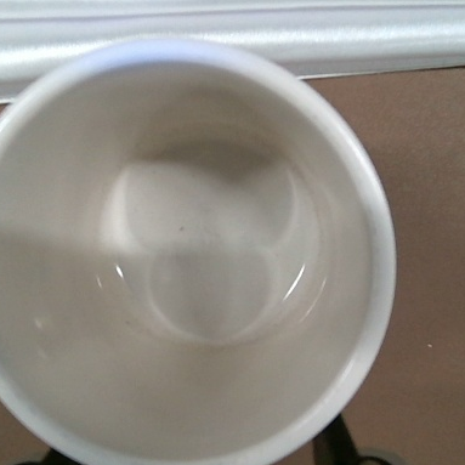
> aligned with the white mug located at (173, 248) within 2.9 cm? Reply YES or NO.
NO
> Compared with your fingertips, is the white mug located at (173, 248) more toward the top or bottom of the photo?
top
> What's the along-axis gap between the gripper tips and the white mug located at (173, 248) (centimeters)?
1.5
